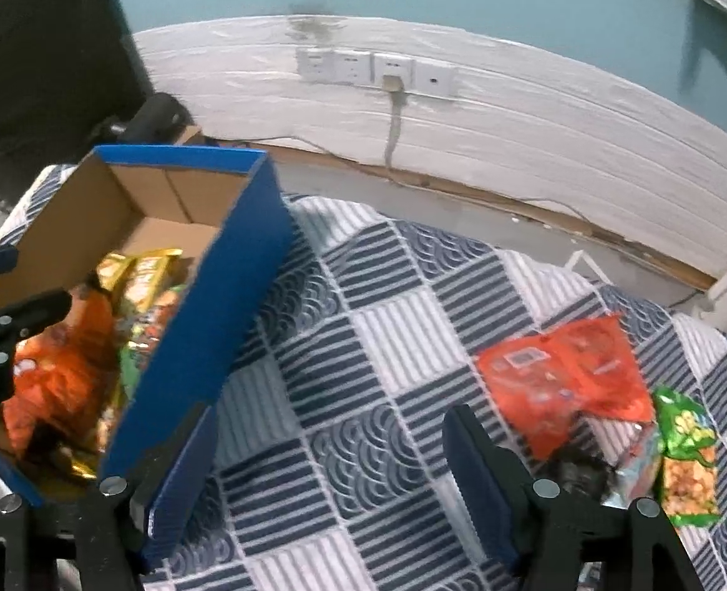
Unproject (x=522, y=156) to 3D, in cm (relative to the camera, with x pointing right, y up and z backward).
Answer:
(35.1, 30.5, -75.7)

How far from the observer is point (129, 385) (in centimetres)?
23.5

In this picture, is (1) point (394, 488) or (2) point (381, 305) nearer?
(1) point (394, 488)

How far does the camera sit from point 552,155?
2.365ft

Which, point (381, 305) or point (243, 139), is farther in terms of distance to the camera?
point (243, 139)

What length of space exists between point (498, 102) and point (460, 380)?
623 millimetres

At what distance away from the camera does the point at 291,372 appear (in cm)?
28.9

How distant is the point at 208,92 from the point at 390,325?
91.6cm

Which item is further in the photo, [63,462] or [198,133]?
[198,133]

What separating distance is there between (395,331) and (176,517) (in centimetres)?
25.2

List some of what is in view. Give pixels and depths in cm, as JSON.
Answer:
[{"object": "bench", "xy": [347, 357], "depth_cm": 29.6}, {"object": "red packet", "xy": [563, 382], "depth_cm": 26.1}]

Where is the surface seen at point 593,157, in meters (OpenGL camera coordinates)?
(0.492, 0.294, -0.677)

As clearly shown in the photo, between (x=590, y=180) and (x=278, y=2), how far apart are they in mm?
761

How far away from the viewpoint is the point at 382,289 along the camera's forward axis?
32.9 cm

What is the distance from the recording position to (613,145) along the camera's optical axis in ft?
2.07

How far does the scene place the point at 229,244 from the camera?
0.25 metres

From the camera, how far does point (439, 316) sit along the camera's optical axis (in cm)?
32.1

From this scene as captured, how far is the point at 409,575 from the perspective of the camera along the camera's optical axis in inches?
8.72
